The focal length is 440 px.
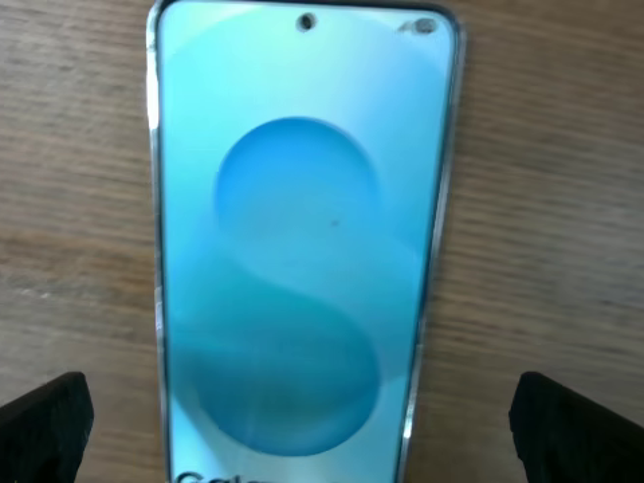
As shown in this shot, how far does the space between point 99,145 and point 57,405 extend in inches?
2.59

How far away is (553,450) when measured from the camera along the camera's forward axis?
83 mm

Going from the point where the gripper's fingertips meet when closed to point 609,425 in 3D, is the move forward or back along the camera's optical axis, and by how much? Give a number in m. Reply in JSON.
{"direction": "back", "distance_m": 0.024}

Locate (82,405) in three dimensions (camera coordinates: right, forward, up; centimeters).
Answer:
(-5.1, 9.0, -3.5)

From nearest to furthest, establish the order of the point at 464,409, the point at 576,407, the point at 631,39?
the point at 576,407 → the point at 631,39 → the point at 464,409

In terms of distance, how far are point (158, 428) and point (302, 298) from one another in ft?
0.218

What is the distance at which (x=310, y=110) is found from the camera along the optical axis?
0.344 feet

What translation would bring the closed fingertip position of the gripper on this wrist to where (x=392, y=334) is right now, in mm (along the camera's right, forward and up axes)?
(24, 27, 8)

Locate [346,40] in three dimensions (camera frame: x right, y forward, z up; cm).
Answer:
(0.6, 10.2, 4.7)

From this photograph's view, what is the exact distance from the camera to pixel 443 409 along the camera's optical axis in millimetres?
136

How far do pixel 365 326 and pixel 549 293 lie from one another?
0.181 feet

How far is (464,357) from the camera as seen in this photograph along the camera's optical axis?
132 mm

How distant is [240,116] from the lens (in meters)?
0.105

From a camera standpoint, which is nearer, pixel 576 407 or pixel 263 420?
pixel 576 407

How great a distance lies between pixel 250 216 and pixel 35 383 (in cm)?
8.7

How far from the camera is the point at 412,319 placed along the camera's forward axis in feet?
0.398

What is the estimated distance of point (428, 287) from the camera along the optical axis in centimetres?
12.4

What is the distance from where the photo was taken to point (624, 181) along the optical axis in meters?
0.121

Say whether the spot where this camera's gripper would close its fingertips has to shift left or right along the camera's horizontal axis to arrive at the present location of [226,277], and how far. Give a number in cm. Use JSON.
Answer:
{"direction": "left", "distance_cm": 2.1}

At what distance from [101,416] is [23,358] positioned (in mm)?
29

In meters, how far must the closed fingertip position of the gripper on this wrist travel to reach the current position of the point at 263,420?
0.038

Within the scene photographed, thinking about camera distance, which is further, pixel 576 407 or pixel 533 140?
pixel 533 140

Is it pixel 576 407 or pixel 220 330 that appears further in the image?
pixel 220 330

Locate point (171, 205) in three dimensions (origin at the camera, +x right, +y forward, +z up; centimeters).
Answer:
(-3.9, 11.1, 0.9)

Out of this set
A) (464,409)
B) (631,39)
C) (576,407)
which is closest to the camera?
(576,407)

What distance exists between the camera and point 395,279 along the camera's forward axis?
0.117 metres

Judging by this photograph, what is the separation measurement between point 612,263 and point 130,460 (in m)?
0.159
